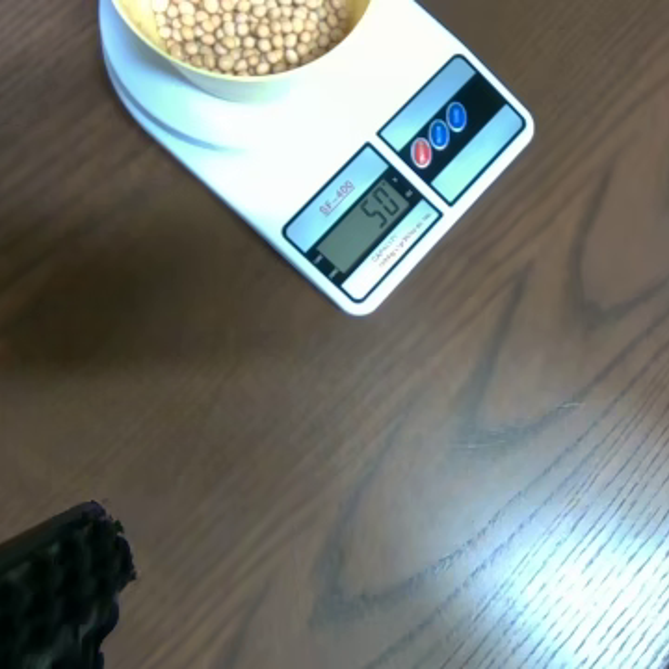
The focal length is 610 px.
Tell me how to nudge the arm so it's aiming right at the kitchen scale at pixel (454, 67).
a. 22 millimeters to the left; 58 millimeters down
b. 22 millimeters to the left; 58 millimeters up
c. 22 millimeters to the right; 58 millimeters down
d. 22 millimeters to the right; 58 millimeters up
d. 22 millimeters to the right; 58 millimeters up

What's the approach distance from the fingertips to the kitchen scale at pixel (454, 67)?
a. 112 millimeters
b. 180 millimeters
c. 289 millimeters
c. 289 millimeters

